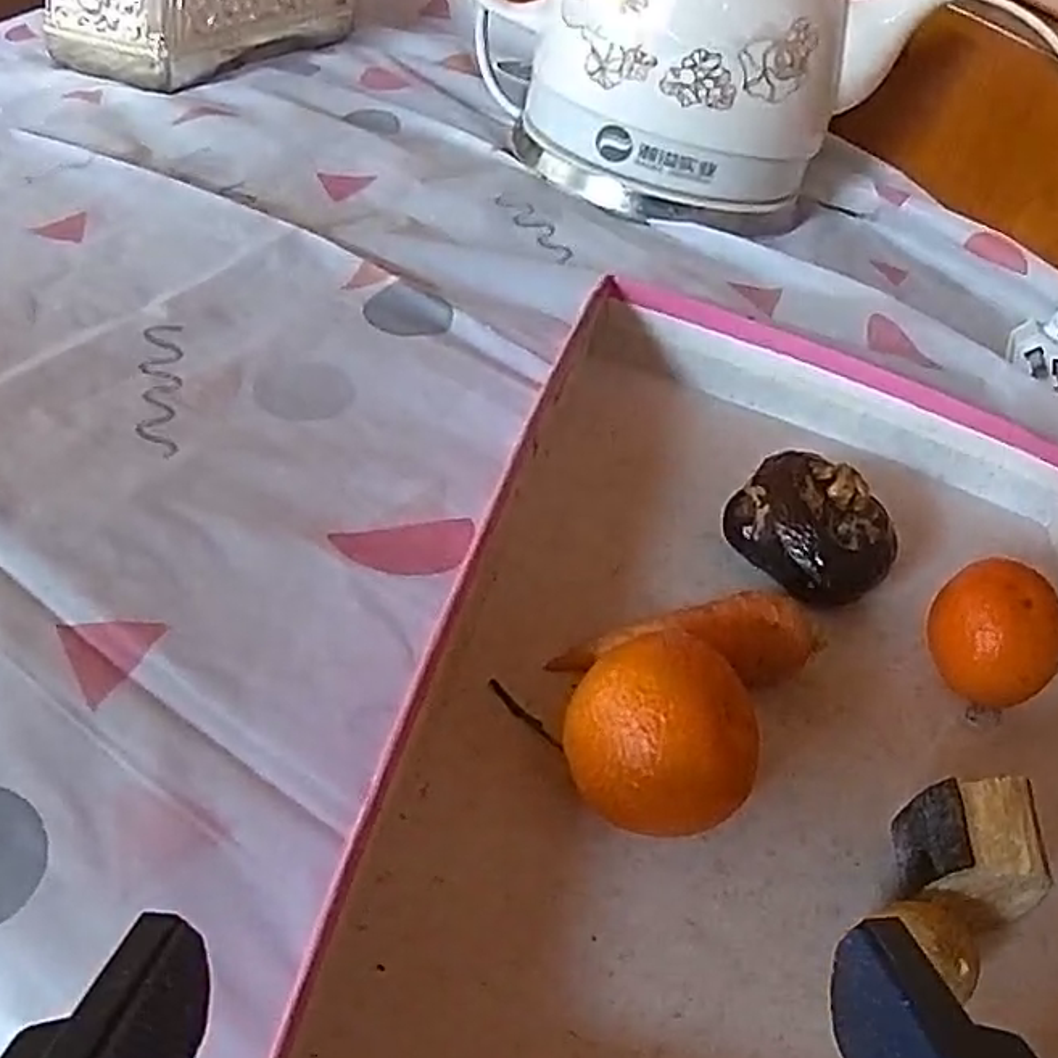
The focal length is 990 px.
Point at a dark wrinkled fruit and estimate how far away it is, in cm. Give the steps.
Location: (812, 529)
Edge pixels: (754, 472), (879, 586)
Size in the image = sqrt((879 - 754)^2 + (586 - 472)^2) = 169 px
Actual size: about 4.6 cm
Distance from the camera = focal length * actual size / size in the image = 990 * 4.6 / 169 = 26.9 cm
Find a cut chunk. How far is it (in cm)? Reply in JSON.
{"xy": [978, 834], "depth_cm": 18.5}
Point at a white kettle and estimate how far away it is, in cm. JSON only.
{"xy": [688, 53], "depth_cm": 36.8}
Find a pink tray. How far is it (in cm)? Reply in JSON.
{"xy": [443, 669], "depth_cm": 20.1}
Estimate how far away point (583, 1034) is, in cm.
17.3
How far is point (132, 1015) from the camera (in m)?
0.089
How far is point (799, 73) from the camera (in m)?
0.377
